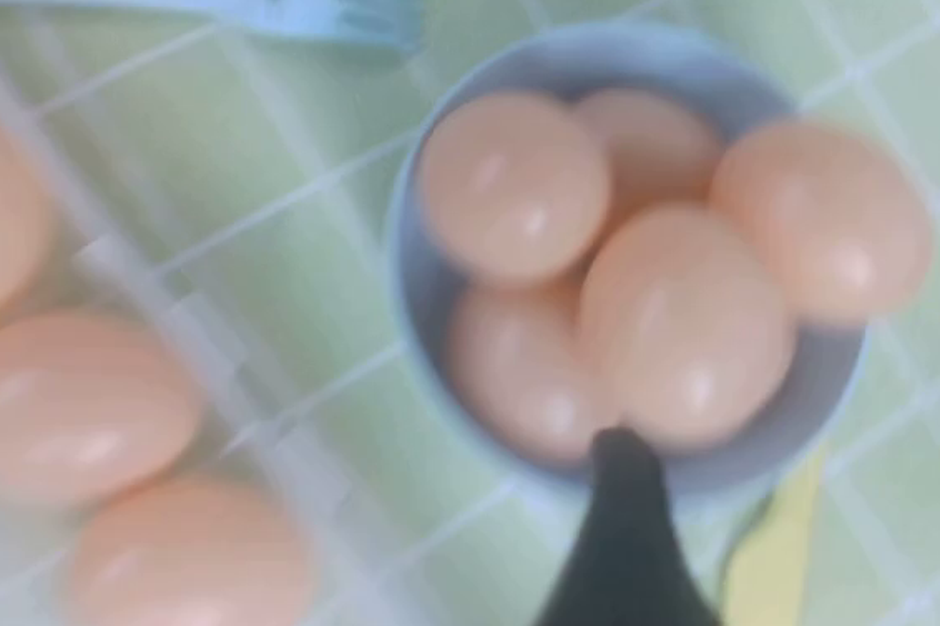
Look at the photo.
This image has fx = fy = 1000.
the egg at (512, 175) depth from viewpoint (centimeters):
20.8
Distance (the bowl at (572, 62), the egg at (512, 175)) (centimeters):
5.2
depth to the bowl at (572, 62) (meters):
0.246
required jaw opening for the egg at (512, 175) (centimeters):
4.2
